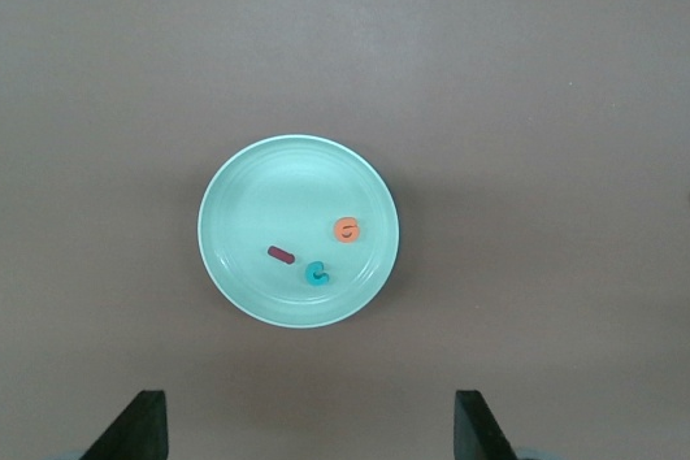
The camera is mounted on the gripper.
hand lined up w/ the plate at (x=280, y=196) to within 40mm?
No

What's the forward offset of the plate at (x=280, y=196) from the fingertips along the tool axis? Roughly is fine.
Looking down the gripper's axis, the fingertips are behind the plate at (x=280, y=196) by 35cm.

